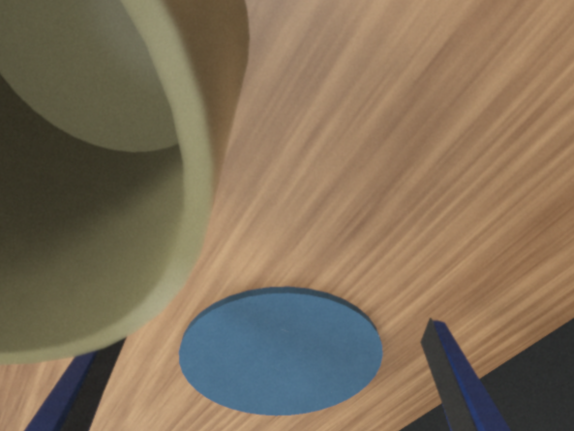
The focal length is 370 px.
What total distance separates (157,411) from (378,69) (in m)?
0.21

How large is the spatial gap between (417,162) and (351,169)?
0.074 feet

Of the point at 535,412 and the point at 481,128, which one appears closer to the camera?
the point at 481,128

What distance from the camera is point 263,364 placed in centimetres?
18.5

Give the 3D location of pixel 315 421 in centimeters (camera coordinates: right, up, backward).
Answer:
(1.7, -12.7, -22.7)

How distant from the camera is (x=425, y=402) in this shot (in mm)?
218

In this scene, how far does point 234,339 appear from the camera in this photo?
0.568 ft

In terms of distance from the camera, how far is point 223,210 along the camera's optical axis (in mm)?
137

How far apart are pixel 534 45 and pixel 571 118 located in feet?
0.10

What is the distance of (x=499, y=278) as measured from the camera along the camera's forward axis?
0.16 metres

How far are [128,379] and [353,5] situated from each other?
201 mm

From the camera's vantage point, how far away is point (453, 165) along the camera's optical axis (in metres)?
0.13

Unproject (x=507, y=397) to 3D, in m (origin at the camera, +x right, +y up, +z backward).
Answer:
(0.250, -0.206, -0.420)

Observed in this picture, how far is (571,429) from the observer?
14.04 inches

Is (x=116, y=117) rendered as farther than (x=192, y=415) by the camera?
No

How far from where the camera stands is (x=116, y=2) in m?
0.09

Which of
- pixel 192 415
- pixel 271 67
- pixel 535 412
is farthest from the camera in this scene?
pixel 535 412
